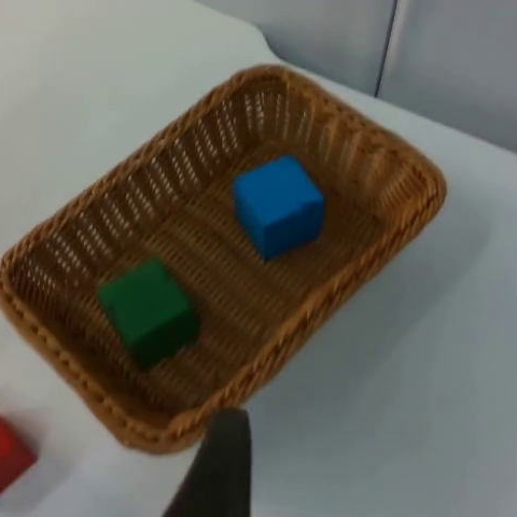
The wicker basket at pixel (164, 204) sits 52.5 centimeters from the camera.
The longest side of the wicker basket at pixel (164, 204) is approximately 28.8 centimeters.
